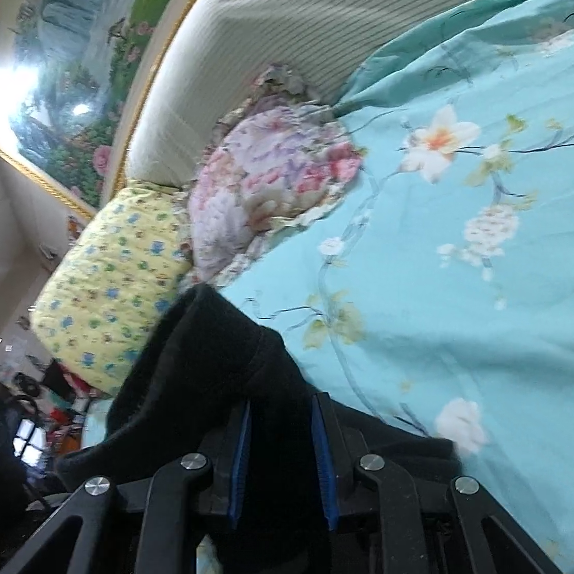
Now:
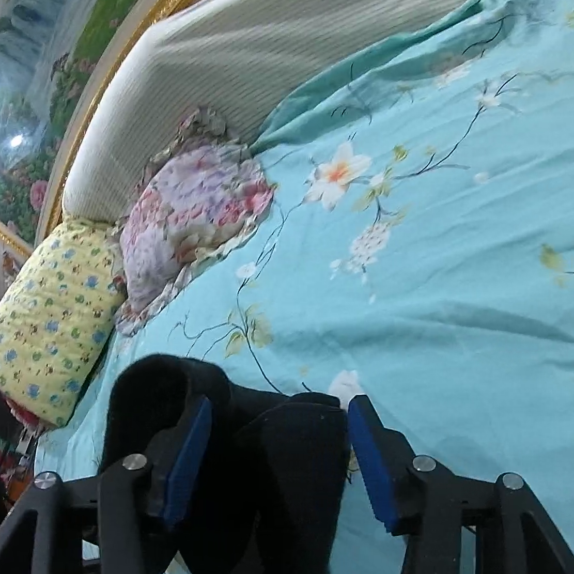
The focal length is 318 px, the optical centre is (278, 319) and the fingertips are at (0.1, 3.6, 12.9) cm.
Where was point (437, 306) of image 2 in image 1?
out of view
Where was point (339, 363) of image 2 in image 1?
[455, 387]
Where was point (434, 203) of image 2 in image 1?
[571, 189]
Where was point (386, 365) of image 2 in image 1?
[522, 405]
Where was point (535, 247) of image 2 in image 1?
out of view
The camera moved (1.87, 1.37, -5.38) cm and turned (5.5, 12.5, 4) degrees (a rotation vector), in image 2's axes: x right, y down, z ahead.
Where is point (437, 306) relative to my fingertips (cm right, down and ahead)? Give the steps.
Same point in image 1: out of view, so can't triangulate
Depth by eye ≈ 15.5 cm
Right of the camera ≈ 8.5 cm
Down from the camera ≈ -0.7 cm
From the fingertips = (right, down, depth) − fingertips = (8.5, -0.7, 15.5) − (0.1, 3.6, 12.9) = (8.4, -4.3, 2.6) cm
Would the fingertips close on that exact spot? no
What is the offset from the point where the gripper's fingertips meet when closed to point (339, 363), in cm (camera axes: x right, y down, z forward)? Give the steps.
Same point in image 1: (455, 387)
Lens distortion: too large to triangulate
Depth by eye ≈ 20.0 cm
Right of the camera = (x − centre x) × depth ÷ focal length = (339 − 278) × 20.0 ÷ 318 = 3.8 cm
Down from the camera = (y − centre y) × depth ÷ focal length = (363 − 319) × 20.0 ÷ 318 = 2.8 cm
From the fingertips = (right, down, depth) − fingertips = (3.8, 2.8, 20.0) − (0.1, 3.6, 12.9) = (3.7, -0.8, 7.1) cm
Would the fingertips close on that exact spot? no
